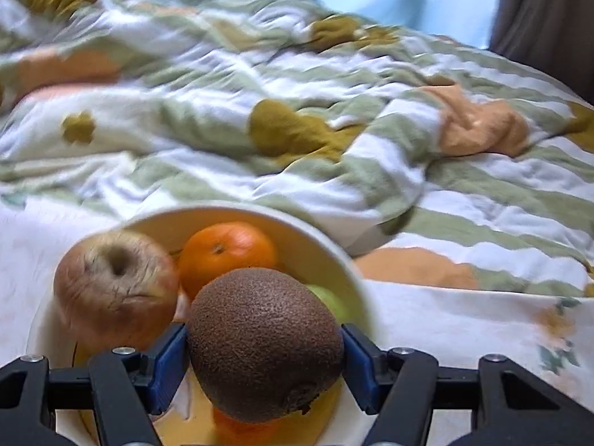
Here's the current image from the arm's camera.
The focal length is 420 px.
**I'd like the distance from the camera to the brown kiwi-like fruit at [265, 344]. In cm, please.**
11.2 cm or so.

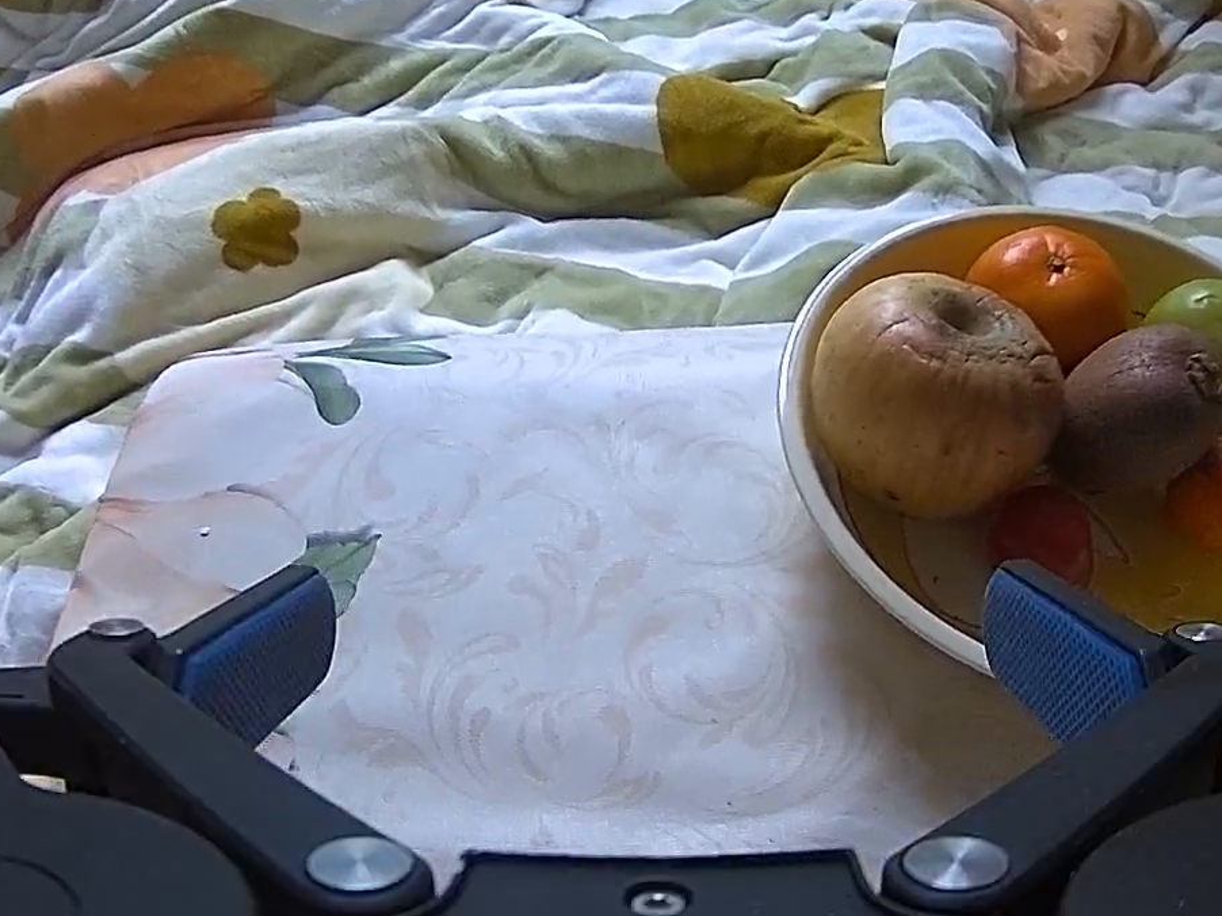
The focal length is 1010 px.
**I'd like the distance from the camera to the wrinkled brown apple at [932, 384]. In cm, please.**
24.9 cm or so.

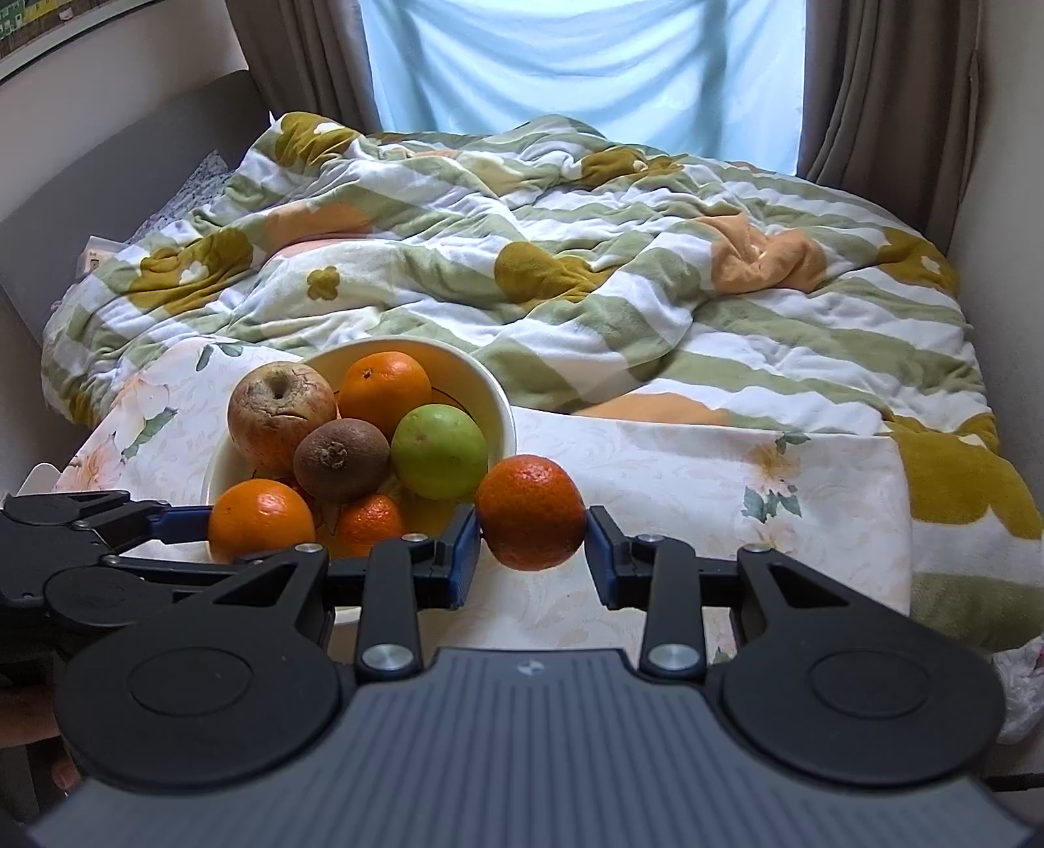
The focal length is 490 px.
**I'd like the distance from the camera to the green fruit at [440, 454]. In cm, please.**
23.3 cm or so.

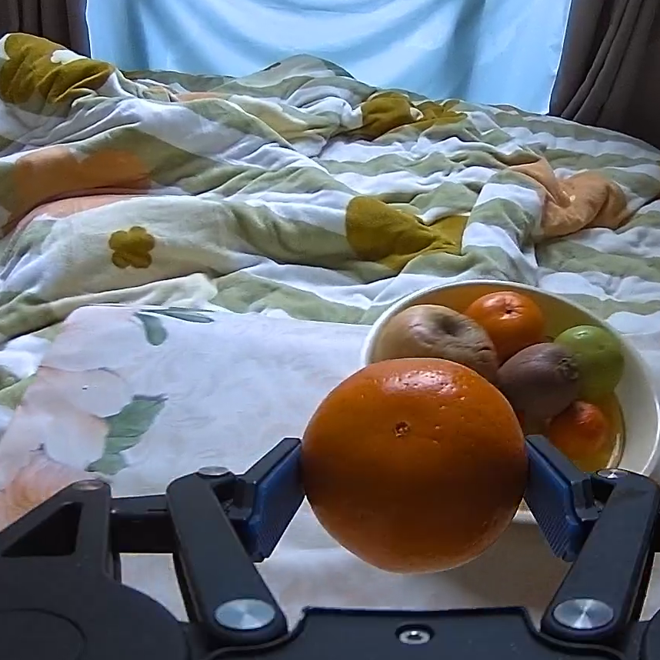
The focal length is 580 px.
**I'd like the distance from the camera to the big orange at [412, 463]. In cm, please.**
11.9 cm or so.

